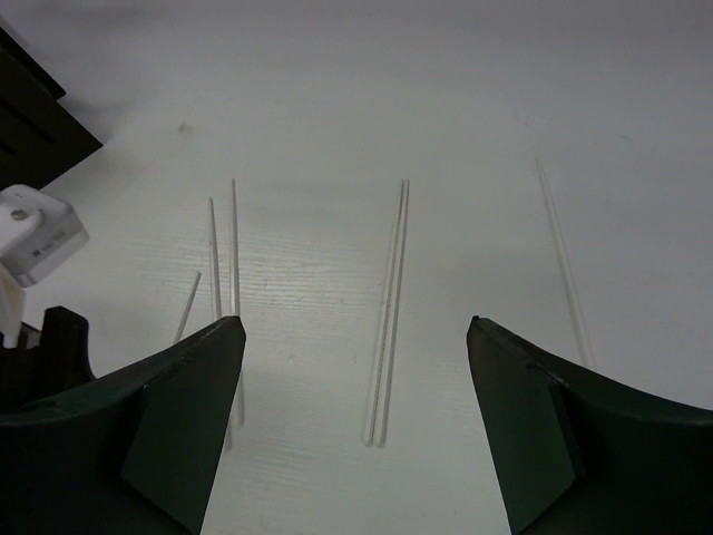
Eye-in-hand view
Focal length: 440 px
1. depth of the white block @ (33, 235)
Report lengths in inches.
7.9in
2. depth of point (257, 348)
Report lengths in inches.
14.5in
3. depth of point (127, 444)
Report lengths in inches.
3.0in
